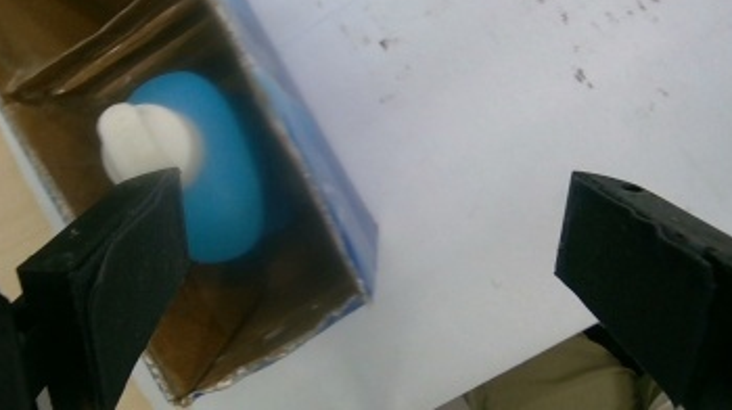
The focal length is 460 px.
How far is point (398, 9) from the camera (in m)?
0.340
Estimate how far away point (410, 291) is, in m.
0.342
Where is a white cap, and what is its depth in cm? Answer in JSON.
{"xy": [151, 143], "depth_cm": 15.2}
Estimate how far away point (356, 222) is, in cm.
24.3
